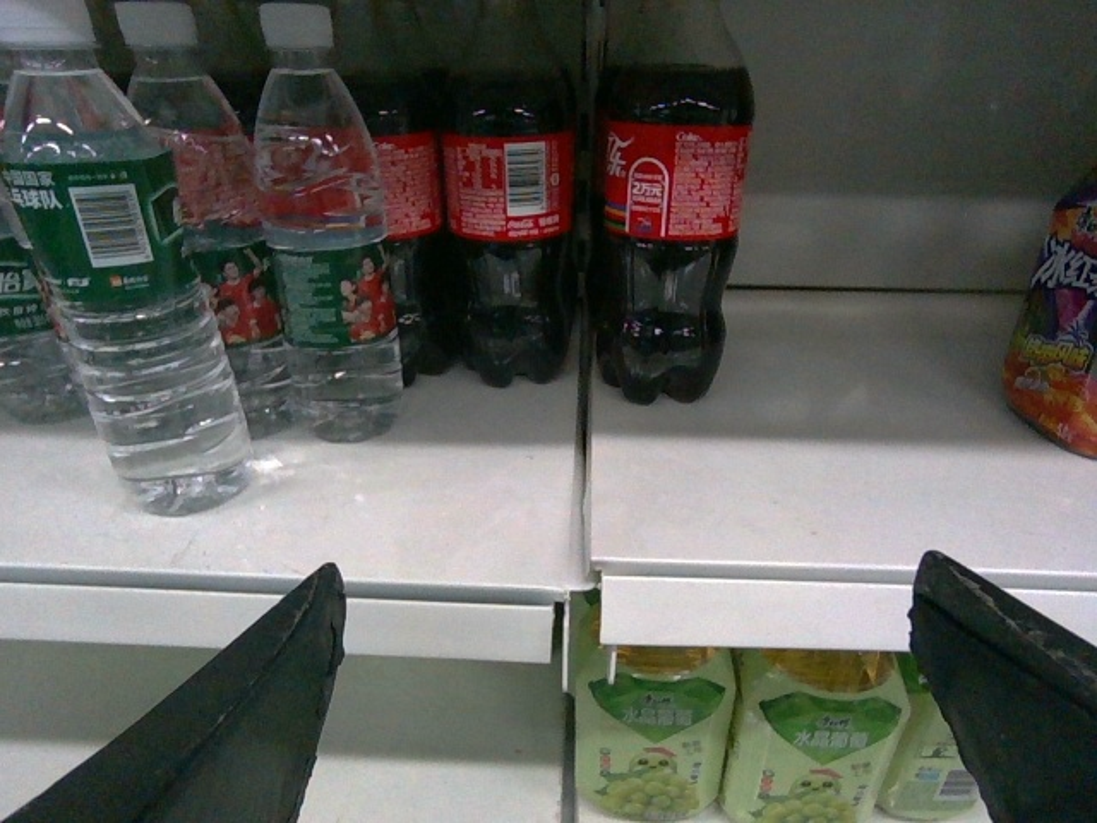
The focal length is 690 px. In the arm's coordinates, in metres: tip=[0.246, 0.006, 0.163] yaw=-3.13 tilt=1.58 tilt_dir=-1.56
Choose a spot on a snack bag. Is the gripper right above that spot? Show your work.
Snack bag: pixel (1055, 343)
Going straight down, the gripper lands: below the picture
Error right in the picture ≈ 0.261 m
Error up in the picture ≈ 0.278 m
Picture right, in the arm's axes = (cos(yaw), sin(yaw)) = (cos(-3.13), sin(-3.13)) = (-1.000, -0.012)
Picture up, in the arm's axes = (-sin(yaw), cos(yaw)) = (0.012, -1.000)
Move = error right * picture right + error up * picture up = 0.261 * (-1.000, -0.012) + 0.278 * (0.012, -1.000) = (-0.258, -0.281) m
Target = tip + move = (0.246, 0.006) + (-0.258, -0.281) = (-0.012, -0.275) m
Distance to move = sqrt((-0.258)^2 + (-0.281)^2) = 0.381 m
Lined up (within 0.02 m)? 0.381 >= 0.02, so no
